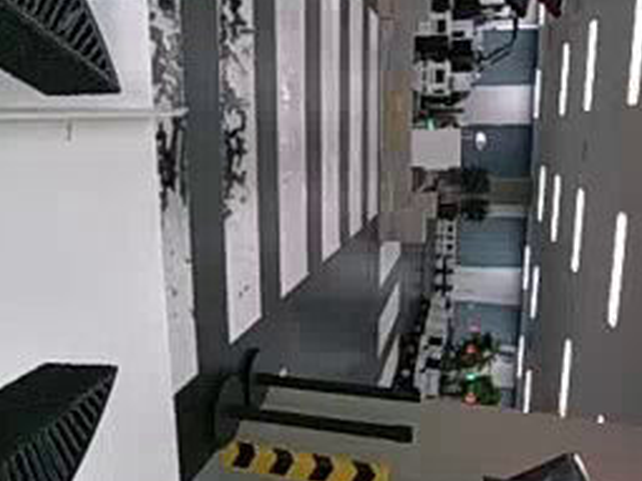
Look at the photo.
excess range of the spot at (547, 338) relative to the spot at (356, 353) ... 4.5 m
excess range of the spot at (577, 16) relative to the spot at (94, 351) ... 8.4 m
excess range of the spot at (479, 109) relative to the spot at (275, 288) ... 10.2 m
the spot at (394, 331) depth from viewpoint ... 8.5 m
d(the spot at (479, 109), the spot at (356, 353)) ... 9.6 m
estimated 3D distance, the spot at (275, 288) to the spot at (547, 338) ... 8.5 m
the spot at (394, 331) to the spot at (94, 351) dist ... 8.2 m
